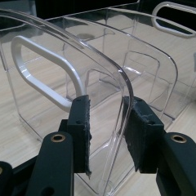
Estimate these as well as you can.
From the lens, the spot at pixel 136,87 is about 315 millimetres away.
The segment joining the spot at pixel 159,136 and the spot at pixel 181,102 has a length of 255 millimetres.
In the real scene, the spot at pixel 20,143 and the spot at pixel 136,87 are separated by 204 millimetres, point to point.
Between the spot at pixel 20,143 and the spot at pixel 51,179, the one lying at greater depth is the spot at pixel 20,143.
The camera depth at the spot at pixel 174,138 is 69 millimetres.
The range from the camera to the spot at pixel 159,136 is 72 millimetres.
The depth of the spot at pixel 181,102 is 299 millimetres.
The camera sees the spot at pixel 79,141 at a depth of 74 millimetres.
